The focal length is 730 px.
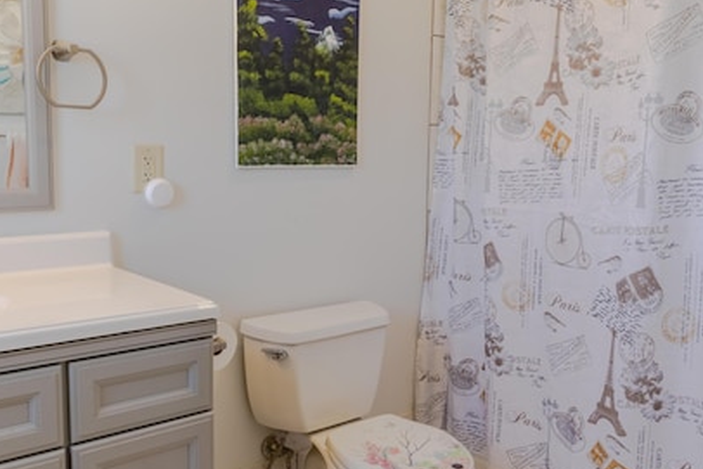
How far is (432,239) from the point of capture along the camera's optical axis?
8.15ft

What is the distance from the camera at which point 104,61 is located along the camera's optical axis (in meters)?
1.73

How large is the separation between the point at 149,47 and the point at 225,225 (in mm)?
495

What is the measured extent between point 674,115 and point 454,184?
0.75 meters

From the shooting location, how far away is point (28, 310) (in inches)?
51.1

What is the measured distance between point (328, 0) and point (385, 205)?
2.13 feet

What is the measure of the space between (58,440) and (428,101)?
161cm

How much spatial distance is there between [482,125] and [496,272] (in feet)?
1.53

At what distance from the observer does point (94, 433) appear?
1.26 m

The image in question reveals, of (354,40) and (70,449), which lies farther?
(354,40)

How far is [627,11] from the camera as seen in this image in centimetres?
192

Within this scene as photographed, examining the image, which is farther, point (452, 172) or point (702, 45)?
point (452, 172)

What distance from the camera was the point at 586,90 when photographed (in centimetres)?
202

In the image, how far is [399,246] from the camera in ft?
7.94

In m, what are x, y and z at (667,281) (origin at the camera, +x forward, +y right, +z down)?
(1.89, 0.83, 0.12)

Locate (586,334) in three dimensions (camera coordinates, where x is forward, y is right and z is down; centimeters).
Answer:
(205, 67, 28)

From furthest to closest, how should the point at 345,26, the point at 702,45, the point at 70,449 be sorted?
the point at 345,26 → the point at 702,45 → the point at 70,449

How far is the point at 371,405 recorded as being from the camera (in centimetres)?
219

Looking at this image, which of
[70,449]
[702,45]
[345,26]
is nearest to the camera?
[70,449]

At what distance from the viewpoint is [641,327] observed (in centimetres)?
193

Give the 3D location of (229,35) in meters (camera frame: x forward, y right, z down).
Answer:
(1.93, -0.32, -0.52)

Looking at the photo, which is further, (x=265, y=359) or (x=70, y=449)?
(x=265, y=359)

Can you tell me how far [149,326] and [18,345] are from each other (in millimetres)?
217
